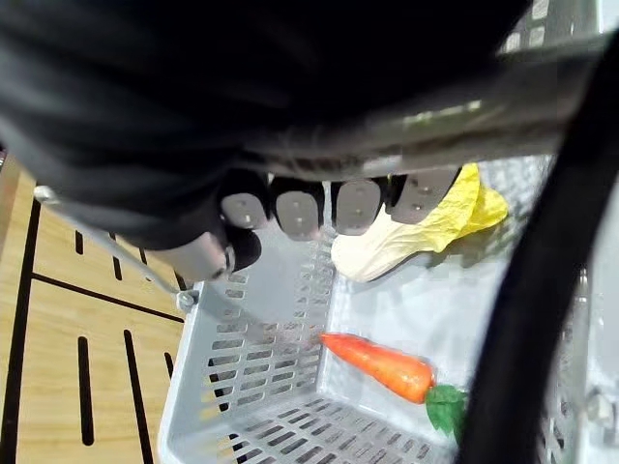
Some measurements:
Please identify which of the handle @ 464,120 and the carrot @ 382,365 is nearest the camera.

the handle

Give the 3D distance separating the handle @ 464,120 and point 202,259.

roughly 7.6cm

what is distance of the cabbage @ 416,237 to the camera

roughly 28.1cm

